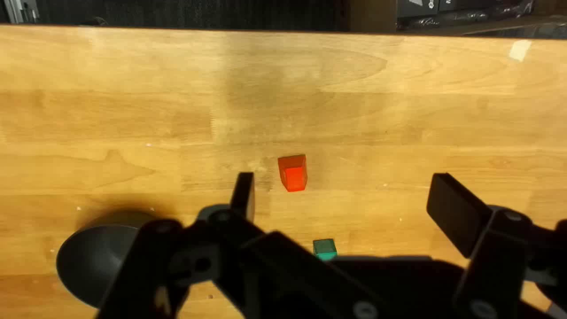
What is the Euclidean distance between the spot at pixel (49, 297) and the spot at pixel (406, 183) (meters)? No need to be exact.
I get 0.62 meters.
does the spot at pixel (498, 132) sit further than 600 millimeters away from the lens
no
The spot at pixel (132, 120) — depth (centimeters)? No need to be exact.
43 centimeters.
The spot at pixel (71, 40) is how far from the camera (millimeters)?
That's 383 millimeters.
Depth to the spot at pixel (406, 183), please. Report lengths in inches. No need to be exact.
20 inches from the camera.
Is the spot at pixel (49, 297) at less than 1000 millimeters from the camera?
yes
